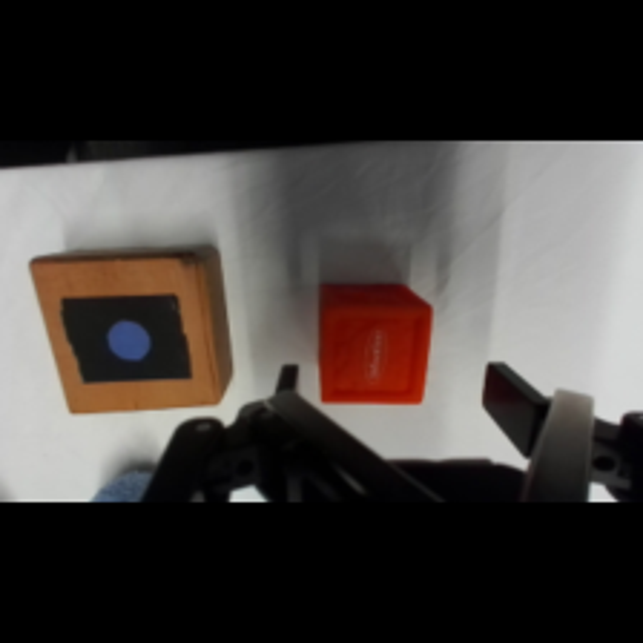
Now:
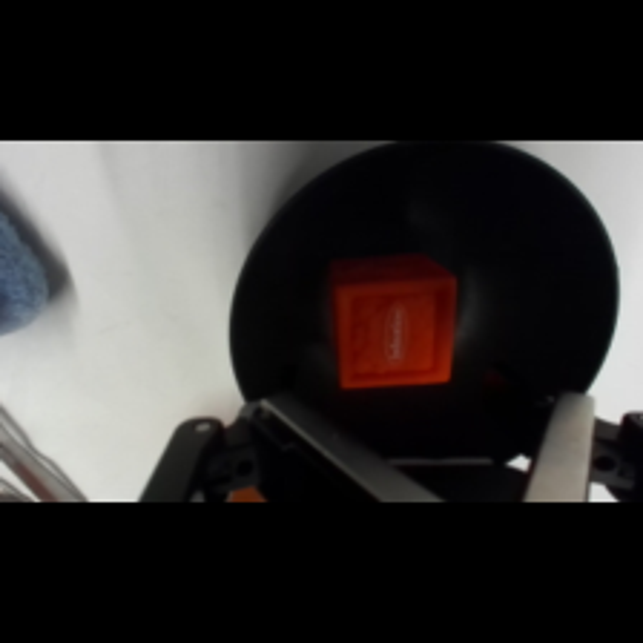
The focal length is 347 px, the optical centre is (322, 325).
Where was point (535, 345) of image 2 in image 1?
out of view
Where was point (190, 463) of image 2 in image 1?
on the gripper
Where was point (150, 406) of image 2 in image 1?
out of view
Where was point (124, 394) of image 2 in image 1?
out of view
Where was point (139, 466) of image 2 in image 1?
out of view
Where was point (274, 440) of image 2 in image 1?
on the gripper
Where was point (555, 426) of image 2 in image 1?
on the gripper
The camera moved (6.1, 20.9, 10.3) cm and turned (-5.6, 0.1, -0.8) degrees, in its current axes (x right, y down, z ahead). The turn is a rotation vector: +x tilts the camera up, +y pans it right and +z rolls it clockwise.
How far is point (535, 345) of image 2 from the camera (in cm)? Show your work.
In image 1: out of view, so can't triangulate
Depth by eye ≈ 18.9 cm
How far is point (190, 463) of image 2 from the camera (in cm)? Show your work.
In image 1: it moves with the camera, so can't triangulate
Depth by eye ≈ 8.6 cm
